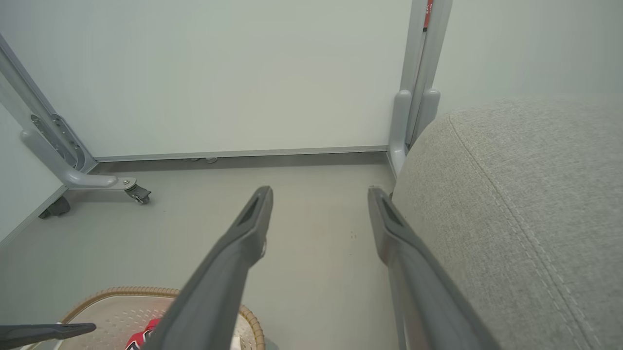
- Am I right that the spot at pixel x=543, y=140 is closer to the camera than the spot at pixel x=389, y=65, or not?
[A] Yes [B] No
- [A] Yes
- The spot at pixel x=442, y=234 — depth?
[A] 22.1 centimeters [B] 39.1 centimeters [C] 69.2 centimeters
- [A] 22.1 centimeters
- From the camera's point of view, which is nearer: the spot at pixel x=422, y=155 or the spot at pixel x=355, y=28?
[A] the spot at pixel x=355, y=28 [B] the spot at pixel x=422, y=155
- [B] the spot at pixel x=422, y=155
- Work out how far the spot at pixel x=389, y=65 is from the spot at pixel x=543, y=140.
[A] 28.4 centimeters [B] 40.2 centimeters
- [B] 40.2 centimeters
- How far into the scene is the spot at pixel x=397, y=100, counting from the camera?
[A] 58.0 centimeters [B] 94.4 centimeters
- [A] 58.0 centimeters
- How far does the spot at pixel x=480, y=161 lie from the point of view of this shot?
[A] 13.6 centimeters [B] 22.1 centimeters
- [B] 22.1 centimeters
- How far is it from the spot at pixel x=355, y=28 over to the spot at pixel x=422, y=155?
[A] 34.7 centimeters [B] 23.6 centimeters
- [A] 34.7 centimeters
